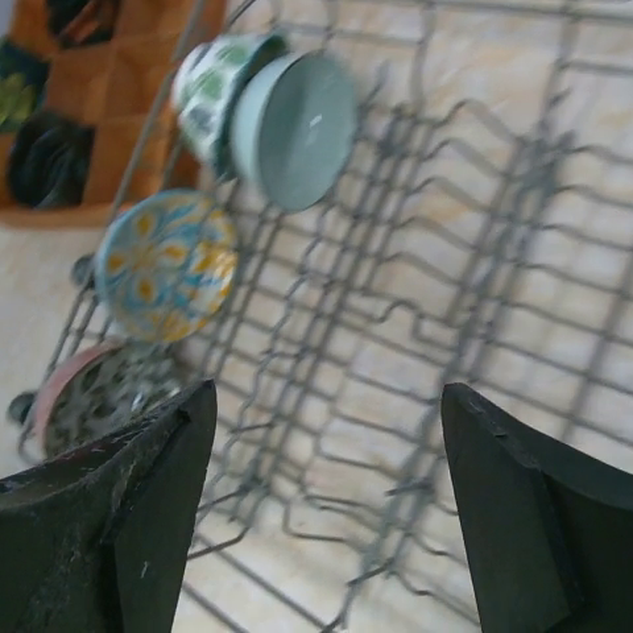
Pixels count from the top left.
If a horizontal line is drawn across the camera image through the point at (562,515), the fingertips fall above it.
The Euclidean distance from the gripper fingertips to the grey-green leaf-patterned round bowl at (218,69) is 28.8cm.
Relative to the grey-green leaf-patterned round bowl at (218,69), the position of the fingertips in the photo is lower.
